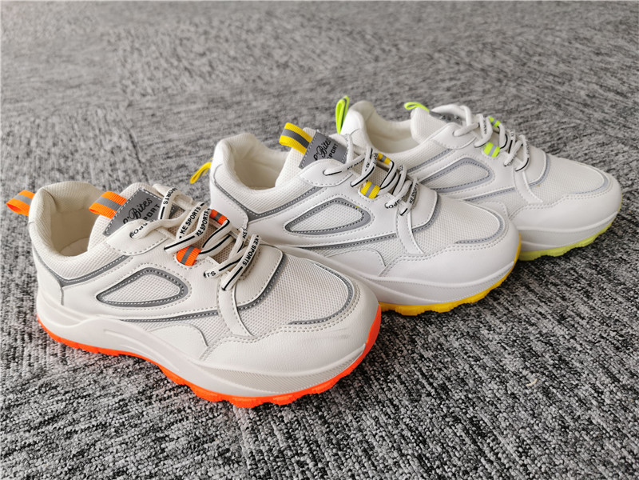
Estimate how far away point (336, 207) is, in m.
0.36
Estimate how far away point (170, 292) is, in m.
0.29
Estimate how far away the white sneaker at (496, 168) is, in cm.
46.8
